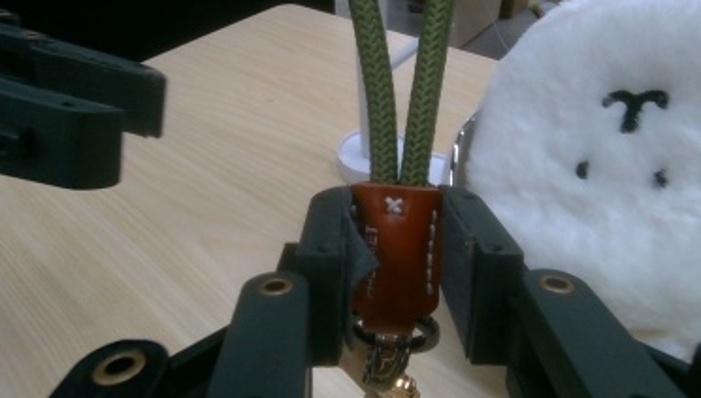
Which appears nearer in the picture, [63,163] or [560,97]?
[63,163]

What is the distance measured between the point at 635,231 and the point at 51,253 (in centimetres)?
33.1

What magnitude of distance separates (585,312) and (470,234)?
2.1cm

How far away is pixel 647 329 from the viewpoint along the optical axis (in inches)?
5.15

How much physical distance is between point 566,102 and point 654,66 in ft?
0.10

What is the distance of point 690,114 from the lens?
0.14 metres

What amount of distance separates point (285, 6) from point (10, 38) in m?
0.50

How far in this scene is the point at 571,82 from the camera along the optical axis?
0.546 feet

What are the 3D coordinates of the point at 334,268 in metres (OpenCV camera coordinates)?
(-0.003, 0.011, 0.068)

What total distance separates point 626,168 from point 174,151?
325 mm

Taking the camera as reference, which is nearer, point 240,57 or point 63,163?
point 63,163

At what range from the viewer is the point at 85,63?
129mm

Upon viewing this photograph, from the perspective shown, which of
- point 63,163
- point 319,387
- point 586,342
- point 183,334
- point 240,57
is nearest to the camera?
point 586,342

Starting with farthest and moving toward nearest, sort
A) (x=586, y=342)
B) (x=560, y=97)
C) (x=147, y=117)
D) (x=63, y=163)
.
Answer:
(x=560, y=97) > (x=147, y=117) > (x=63, y=163) > (x=586, y=342)

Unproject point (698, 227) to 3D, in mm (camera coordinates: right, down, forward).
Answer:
(109, 9, 126)

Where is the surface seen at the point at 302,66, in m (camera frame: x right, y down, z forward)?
(-0.053, -0.146, 0.450)

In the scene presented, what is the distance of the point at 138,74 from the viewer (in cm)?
13.2

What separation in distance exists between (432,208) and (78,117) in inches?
3.40

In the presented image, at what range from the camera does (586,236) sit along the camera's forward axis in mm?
153

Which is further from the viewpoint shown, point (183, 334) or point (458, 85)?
point (458, 85)

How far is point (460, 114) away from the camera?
37.5 cm

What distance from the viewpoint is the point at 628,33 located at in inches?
5.90

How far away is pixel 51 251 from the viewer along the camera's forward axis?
27.9cm
